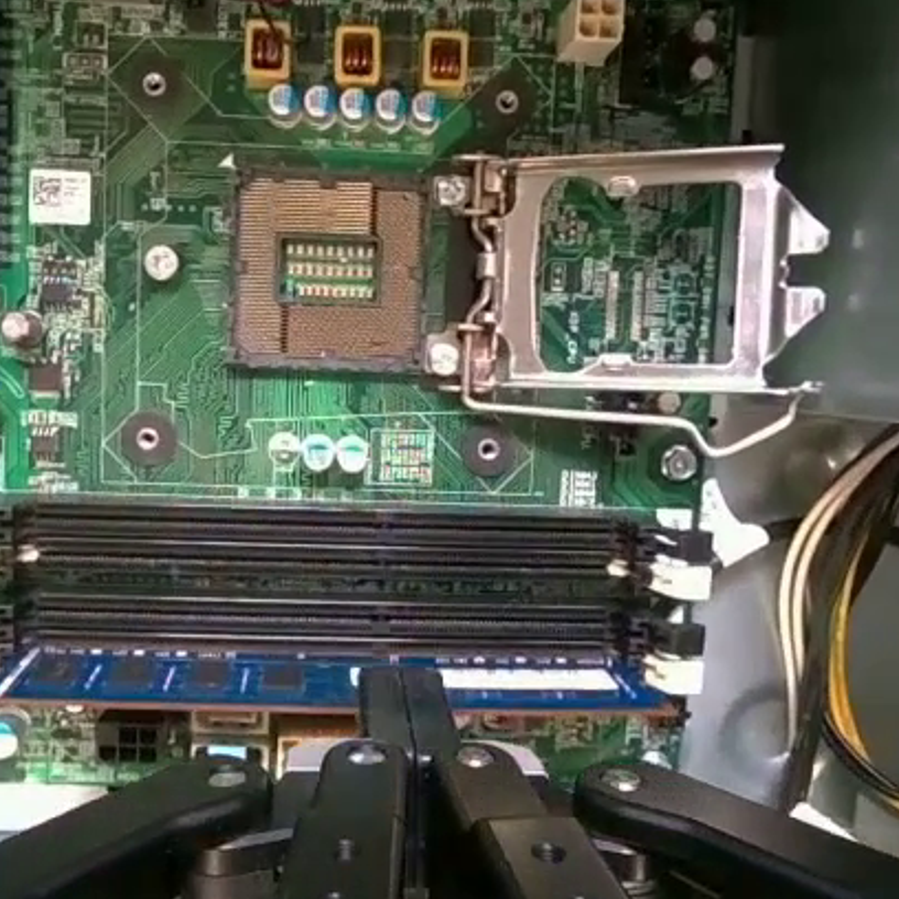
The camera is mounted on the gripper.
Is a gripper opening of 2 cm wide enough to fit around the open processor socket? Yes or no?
No
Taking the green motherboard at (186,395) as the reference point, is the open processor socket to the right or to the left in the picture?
Right
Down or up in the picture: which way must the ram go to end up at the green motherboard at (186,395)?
Up
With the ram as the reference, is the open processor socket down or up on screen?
Up
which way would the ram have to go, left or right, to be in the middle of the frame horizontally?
Right
